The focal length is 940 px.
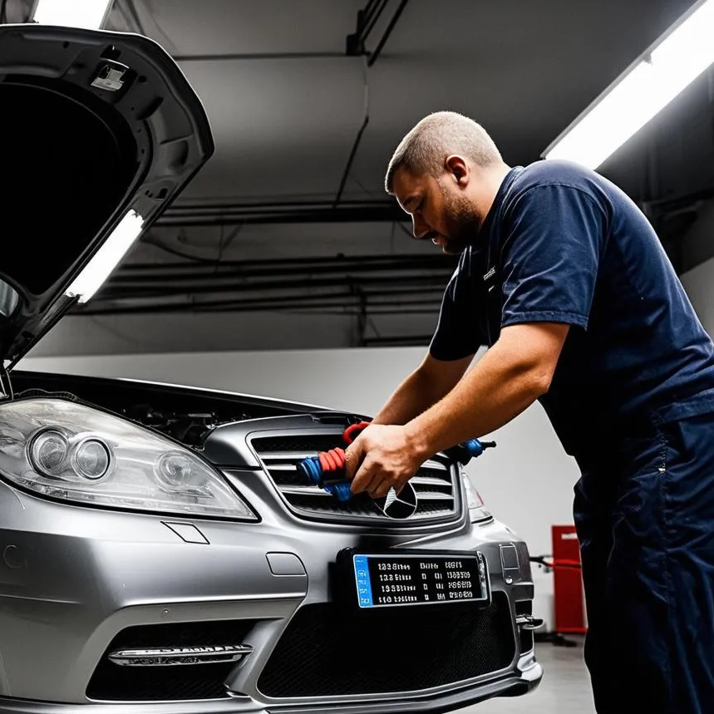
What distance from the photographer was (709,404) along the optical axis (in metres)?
1.44

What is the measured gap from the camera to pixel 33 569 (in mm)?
1639

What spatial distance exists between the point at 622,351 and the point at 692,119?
5850mm

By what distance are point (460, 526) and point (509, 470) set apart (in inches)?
182

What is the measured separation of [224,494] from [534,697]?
2323 mm

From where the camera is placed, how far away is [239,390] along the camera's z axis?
7.12 metres

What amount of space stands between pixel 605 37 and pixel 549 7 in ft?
1.73

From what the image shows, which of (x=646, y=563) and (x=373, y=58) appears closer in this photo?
(x=646, y=563)

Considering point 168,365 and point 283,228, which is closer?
point 168,365

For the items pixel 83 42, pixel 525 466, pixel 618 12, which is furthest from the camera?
pixel 525 466

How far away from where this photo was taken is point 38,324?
2.86 meters

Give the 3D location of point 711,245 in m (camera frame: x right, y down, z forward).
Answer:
(2.67, -0.84, 7.15)

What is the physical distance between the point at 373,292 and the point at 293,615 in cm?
701

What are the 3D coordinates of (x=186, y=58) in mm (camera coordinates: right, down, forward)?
(-1032, -1805, 5697)

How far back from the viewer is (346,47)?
5.50 meters

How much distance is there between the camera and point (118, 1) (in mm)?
5040

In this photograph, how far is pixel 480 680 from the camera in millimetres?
2212

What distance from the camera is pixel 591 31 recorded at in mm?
5374

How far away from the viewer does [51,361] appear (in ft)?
23.9

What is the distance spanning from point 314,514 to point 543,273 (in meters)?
0.86

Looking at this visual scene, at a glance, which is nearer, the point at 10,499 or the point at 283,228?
the point at 10,499

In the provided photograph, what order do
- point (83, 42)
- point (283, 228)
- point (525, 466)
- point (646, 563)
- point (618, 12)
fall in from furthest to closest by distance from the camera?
point (283, 228), point (525, 466), point (618, 12), point (83, 42), point (646, 563)

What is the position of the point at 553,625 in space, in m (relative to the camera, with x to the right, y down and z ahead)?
(1.35, 1.84, 6.39)
